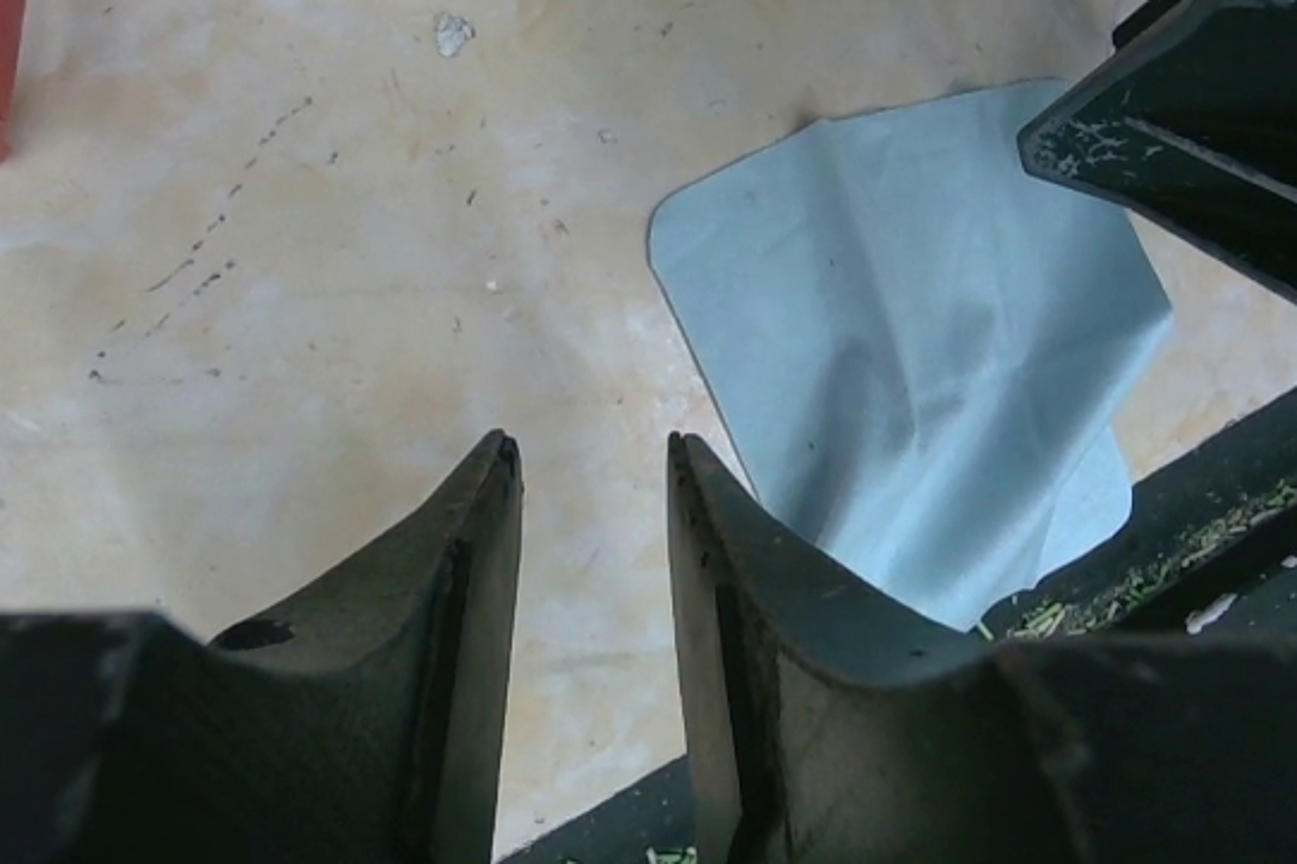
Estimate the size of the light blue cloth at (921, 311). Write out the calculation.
Real size ≈ 12.7 cm
Opposite edges: (829, 120), (1047, 573)
Size in the image = sqrt((1047 - 829)^2 + (573 - 120)^2) = 503 px
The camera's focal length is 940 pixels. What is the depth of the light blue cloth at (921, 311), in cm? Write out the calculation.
Depth = focal length * real size / size in the image = 940 * 12.7 / 503 = 23.7 cm
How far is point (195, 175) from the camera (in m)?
0.18
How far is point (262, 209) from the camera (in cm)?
18.4
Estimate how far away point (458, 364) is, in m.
0.20
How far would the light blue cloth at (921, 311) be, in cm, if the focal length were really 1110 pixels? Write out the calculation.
Depth = focal length * real size / size in the image = 1110 * 12.7 / 503 = 28.0 cm
